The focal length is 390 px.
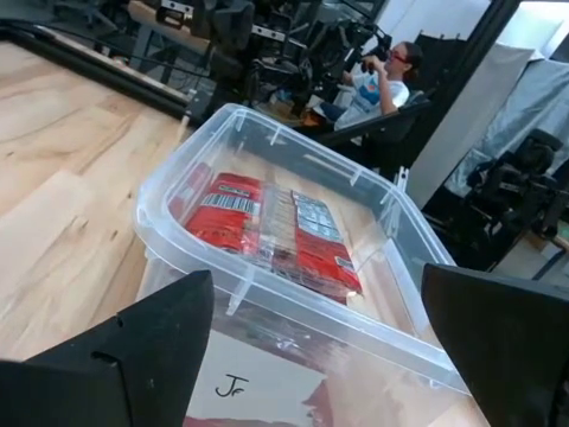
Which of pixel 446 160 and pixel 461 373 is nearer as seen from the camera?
pixel 461 373

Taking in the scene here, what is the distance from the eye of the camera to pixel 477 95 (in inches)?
132.78

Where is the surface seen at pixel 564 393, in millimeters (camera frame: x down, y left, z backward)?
(27, -42, -57)

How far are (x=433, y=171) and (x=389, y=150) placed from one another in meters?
2.99

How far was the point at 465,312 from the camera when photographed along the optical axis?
0.08 metres

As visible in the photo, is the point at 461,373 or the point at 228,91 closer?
the point at 461,373

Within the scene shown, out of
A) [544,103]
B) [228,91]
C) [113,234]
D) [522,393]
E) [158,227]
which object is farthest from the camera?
[544,103]

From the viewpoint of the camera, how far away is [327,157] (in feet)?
1.25

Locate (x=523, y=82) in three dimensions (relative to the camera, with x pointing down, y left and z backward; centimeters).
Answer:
(-116.3, -211.9, -340.8)

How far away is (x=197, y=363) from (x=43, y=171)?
0.39 m

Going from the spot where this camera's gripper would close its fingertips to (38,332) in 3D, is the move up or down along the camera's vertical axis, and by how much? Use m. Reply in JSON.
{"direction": "down", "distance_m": 0.057}

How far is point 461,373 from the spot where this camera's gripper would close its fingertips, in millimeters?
42

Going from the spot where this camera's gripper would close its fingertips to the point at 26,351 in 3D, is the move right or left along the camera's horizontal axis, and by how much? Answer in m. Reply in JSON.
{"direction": "left", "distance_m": 0.167}

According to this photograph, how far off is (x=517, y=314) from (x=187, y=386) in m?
0.07

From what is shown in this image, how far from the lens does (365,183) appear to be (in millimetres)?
385

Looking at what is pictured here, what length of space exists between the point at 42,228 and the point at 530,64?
409.7 cm

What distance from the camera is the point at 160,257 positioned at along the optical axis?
0.14 meters

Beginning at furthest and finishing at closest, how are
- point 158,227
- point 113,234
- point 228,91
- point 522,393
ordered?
1. point 228,91
2. point 113,234
3. point 158,227
4. point 522,393

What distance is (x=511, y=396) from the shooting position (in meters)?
0.07

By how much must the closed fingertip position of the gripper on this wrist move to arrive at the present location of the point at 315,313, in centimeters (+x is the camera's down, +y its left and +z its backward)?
(2.1, -0.4, -4.6)

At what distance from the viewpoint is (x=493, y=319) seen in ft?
0.24

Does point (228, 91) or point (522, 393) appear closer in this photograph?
point (522, 393)

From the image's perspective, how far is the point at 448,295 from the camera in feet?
0.29

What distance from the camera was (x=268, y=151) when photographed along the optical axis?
39.0 centimetres

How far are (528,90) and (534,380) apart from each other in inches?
157.49

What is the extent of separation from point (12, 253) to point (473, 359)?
12.76 inches

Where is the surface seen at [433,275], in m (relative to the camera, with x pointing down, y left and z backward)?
(0.016, -0.038, -0.098)
